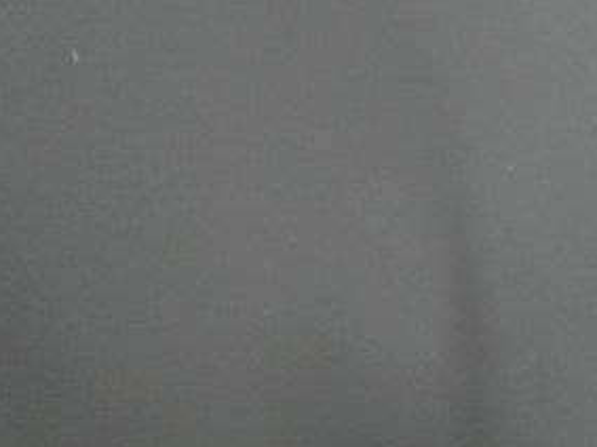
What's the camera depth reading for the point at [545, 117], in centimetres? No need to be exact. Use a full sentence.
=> From where the picture was taken, the point at [545, 117] is about 16 centimetres away.
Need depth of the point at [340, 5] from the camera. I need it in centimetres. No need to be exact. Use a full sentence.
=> The point at [340, 5] is at a depth of 17 centimetres.
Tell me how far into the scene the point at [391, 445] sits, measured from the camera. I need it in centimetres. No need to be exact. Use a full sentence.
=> Judging by eye, the point at [391, 445] is 16 centimetres from the camera.
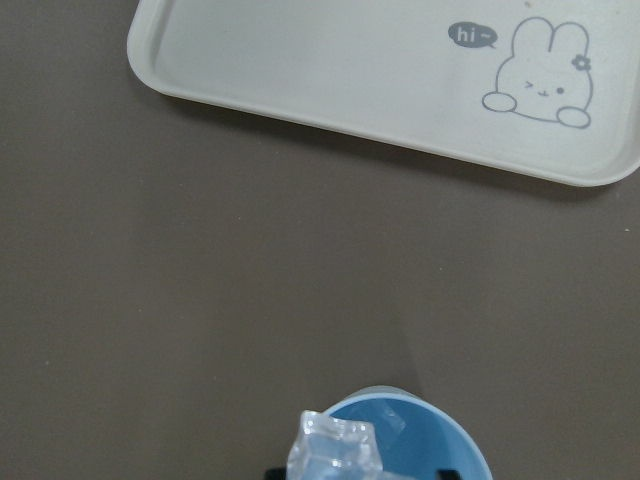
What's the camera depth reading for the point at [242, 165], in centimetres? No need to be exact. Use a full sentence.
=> From where the picture was taken, the point at [242, 165] is about 28 centimetres away.
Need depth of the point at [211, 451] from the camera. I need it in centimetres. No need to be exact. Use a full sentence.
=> The point at [211, 451] is at a depth of 25 centimetres.
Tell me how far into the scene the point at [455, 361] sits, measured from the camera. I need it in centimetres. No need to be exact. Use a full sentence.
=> Judging by eye, the point at [455, 361] is 25 centimetres from the camera.
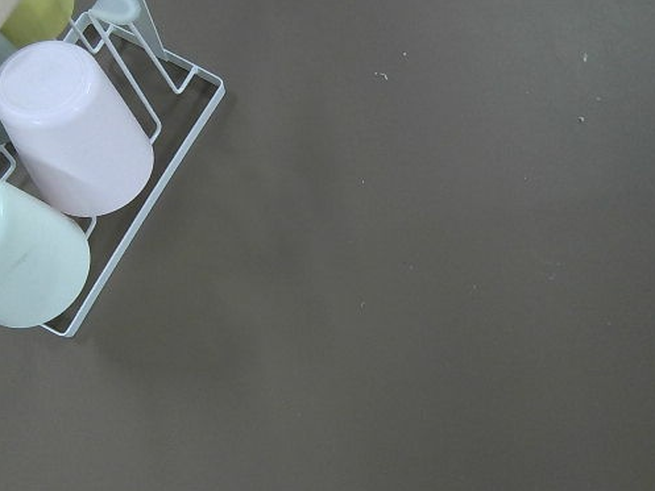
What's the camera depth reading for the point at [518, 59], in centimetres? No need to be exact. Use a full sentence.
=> From where the picture was taken, the point at [518, 59] is about 51 centimetres away.
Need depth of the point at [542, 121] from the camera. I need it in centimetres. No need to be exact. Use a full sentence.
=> The point at [542, 121] is at a depth of 50 centimetres.
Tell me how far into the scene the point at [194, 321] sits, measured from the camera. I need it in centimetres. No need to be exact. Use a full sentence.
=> Judging by eye, the point at [194, 321] is 44 centimetres from the camera.
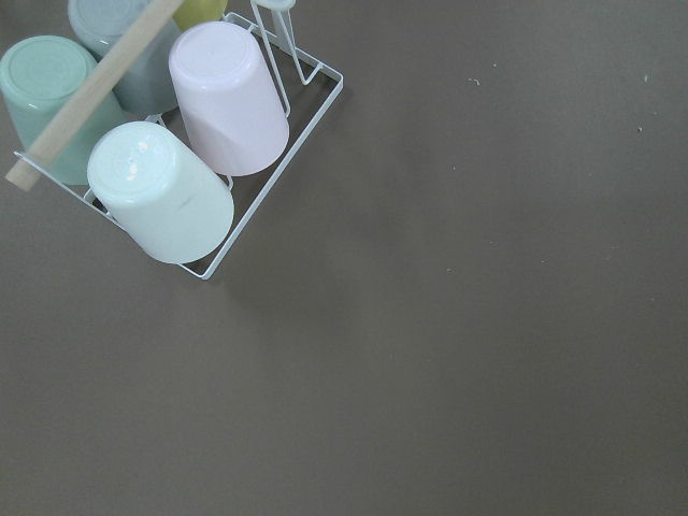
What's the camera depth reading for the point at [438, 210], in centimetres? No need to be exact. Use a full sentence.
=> From where the picture was taken, the point at [438, 210] is about 45 centimetres away.
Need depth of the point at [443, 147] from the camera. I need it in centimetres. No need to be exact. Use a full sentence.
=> The point at [443, 147] is at a depth of 47 centimetres.
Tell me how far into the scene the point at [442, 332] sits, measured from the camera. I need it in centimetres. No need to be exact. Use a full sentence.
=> Judging by eye, the point at [442, 332] is 43 centimetres from the camera.
